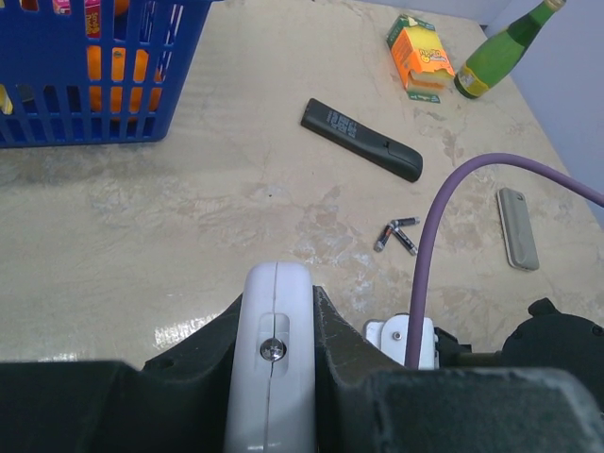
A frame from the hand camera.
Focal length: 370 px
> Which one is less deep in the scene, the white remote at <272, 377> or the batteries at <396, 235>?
white remote
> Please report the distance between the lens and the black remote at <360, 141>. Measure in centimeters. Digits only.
49.3
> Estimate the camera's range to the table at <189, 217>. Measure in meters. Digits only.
0.374
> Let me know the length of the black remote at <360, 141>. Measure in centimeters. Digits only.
17.9
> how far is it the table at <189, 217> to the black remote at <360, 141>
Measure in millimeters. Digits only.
249
